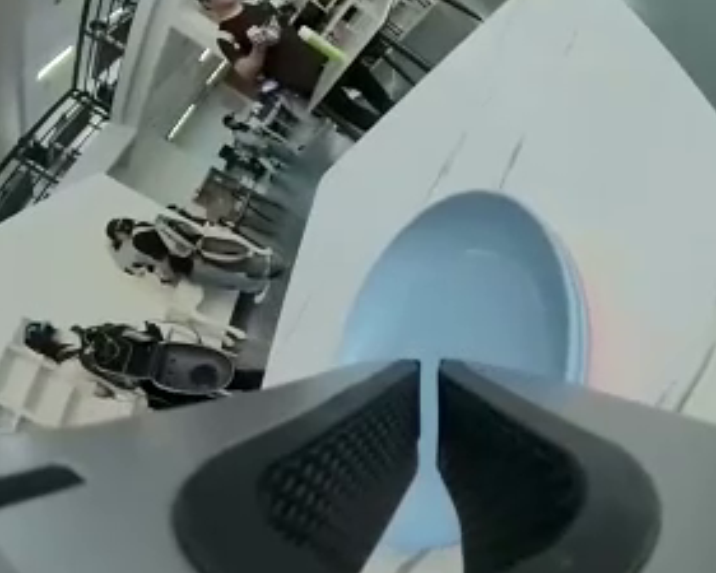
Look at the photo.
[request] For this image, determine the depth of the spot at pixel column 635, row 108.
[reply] 0.7ft
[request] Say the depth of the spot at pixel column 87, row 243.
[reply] 11.9ft
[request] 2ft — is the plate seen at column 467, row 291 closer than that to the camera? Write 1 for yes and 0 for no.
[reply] 1
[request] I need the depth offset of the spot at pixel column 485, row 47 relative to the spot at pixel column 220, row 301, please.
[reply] -12.5ft
